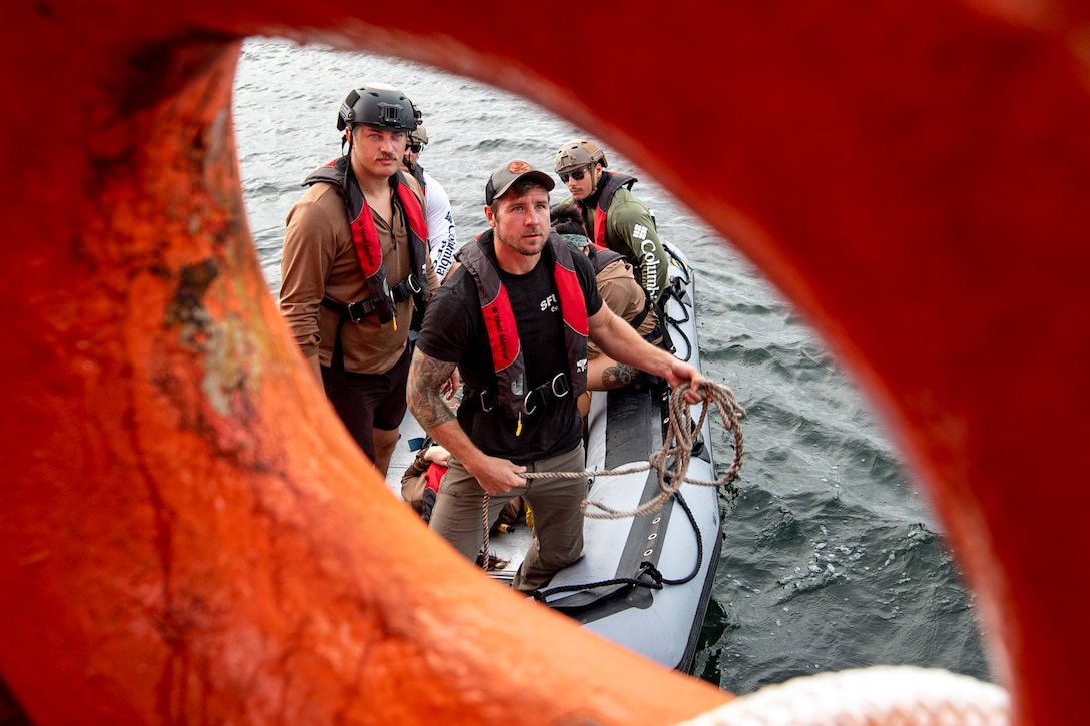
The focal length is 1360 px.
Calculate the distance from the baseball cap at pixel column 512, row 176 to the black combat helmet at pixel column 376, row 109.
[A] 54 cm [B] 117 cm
A
